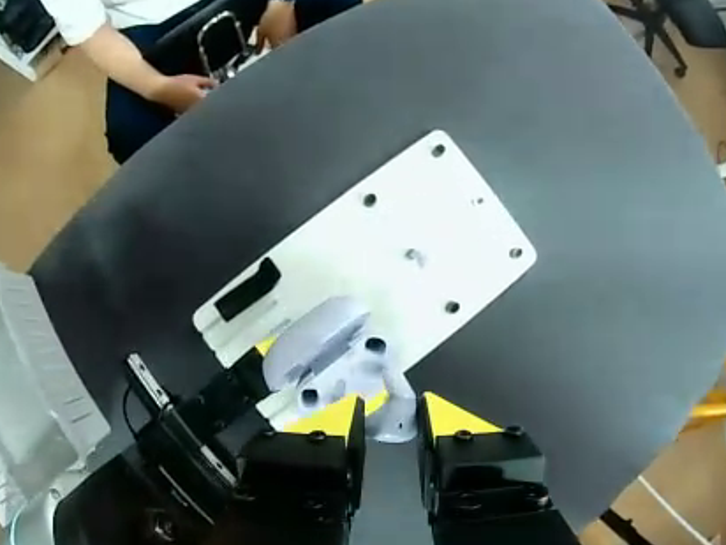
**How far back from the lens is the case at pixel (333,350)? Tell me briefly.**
Somewhere near 0.141 m.

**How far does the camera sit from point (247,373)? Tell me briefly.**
0.149 m from the camera.

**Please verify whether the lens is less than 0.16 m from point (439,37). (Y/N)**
N

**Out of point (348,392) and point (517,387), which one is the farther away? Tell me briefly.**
Looks like point (517,387).

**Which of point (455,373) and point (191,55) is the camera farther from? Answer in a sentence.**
That would be point (191,55).

